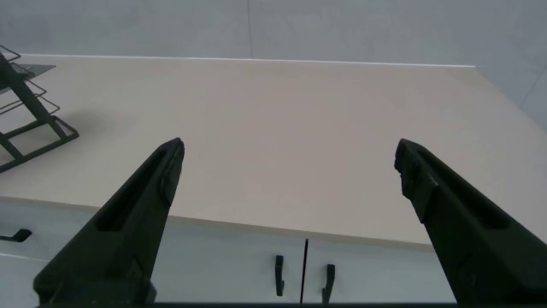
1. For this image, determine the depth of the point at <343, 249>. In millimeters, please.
Its depth is about 374 millimeters.
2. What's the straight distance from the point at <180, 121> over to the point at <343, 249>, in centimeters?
Roughly 36.4 centimeters in a straight line.
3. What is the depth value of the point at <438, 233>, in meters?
I'd say 0.090 meters.
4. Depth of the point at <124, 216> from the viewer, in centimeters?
Approximately 8.3 centimeters.
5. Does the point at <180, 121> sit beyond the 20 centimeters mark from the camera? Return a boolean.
True
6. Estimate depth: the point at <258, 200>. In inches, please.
It's 15.0 inches away.
